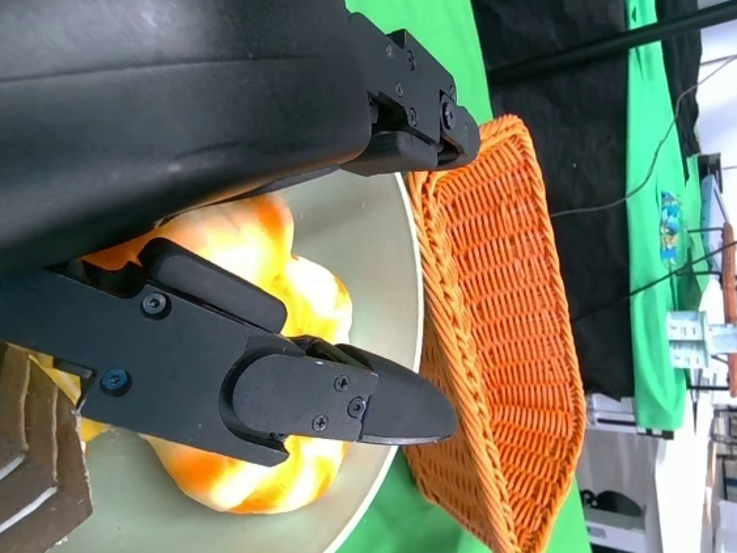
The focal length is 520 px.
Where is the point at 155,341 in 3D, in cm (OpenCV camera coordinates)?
(-3.5, 1.1, 8.4)

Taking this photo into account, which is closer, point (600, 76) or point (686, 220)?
point (600, 76)

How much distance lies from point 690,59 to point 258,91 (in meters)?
1.200

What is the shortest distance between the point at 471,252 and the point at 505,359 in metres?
0.105

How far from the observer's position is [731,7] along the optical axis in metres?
0.636

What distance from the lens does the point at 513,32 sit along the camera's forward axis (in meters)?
0.798

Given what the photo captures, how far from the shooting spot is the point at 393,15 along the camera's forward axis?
41.5cm

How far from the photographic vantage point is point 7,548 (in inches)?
3.76

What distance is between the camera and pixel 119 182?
62 millimetres

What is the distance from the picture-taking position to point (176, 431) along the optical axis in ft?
0.286

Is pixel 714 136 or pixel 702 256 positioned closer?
pixel 702 256

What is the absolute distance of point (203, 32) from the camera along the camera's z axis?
6.8 cm

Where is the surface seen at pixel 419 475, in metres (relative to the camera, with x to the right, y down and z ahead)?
(0.037, 0.146, 0.373)

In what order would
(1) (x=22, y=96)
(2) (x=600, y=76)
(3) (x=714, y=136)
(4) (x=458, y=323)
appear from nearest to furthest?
(1) (x=22, y=96)
(4) (x=458, y=323)
(2) (x=600, y=76)
(3) (x=714, y=136)

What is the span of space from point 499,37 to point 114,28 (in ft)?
2.837

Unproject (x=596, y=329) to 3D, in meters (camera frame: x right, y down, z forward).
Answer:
(0.403, 0.094, 0.894)

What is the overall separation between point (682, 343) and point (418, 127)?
3.086 feet

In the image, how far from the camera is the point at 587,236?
2.770 feet

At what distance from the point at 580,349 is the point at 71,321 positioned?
37.77 inches

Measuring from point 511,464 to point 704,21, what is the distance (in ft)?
2.061

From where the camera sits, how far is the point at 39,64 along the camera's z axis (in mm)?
55

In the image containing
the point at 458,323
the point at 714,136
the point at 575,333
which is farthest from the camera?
the point at 714,136

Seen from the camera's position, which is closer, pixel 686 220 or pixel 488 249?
pixel 488 249
